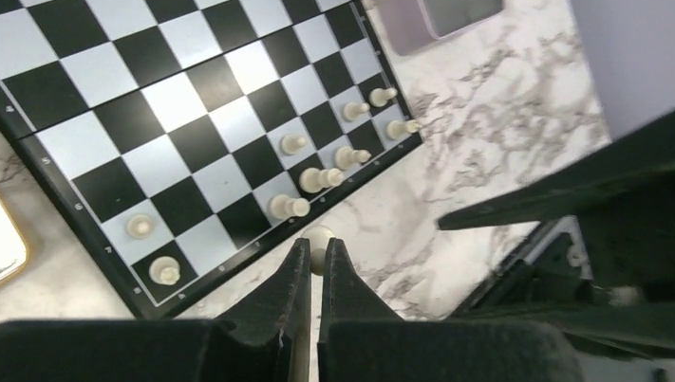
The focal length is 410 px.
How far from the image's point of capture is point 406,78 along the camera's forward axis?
404mm

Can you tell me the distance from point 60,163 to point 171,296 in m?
0.107

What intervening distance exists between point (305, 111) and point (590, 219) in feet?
0.699

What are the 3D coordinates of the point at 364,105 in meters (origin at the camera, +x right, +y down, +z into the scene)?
(0.022, -0.069, 0.333)

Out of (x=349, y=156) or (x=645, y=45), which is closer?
(x=349, y=156)

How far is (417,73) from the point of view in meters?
0.412

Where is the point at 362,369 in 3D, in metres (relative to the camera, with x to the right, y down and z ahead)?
(0.002, 0.014, 0.032)

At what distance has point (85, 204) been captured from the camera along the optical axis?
25.1 centimetres

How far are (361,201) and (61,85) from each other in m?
0.238

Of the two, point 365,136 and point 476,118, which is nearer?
point 365,136

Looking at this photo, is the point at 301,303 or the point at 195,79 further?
the point at 195,79

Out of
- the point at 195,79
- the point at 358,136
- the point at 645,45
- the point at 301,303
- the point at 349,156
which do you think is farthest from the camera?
the point at 645,45

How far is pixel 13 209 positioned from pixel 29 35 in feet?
0.337

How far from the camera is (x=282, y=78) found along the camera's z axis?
12.52 inches

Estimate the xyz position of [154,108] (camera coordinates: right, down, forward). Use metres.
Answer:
(-0.121, -0.054, 0.271)

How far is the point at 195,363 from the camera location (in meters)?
0.032

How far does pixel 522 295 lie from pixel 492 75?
261 millimetres

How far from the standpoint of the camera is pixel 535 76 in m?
0.513

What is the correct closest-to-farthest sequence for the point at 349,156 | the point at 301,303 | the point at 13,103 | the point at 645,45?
the point at 301,303 < the point at 13,103 < the point at 349,156 < the point at 645,45

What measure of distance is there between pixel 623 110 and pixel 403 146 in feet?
1.425

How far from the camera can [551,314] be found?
161 mm

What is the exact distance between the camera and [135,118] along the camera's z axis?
0.265m

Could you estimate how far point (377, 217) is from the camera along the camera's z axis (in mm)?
383
